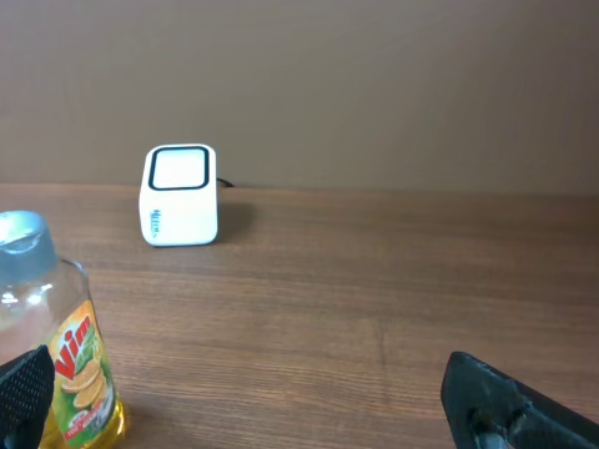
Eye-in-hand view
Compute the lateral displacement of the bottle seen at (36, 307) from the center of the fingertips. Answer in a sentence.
Compared with the fingertips, the bottle seen at (36, 307) sits off to the side by 10.4 centimetres left.
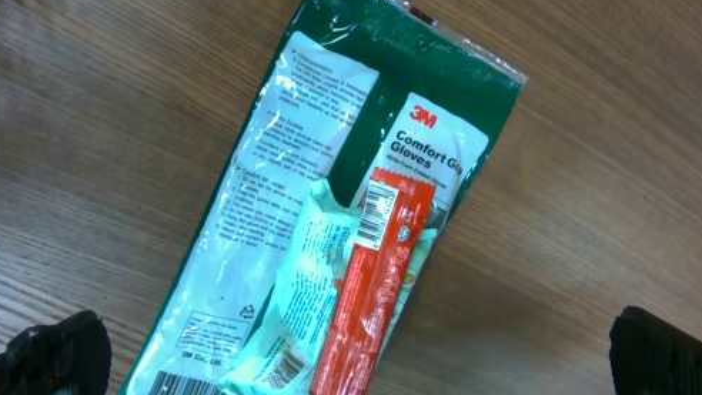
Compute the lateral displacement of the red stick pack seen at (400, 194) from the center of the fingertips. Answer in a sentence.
Compared with the fingertips, the red stick pack seen at (400, 194) sits off to the side by 1.4 centimetres right.
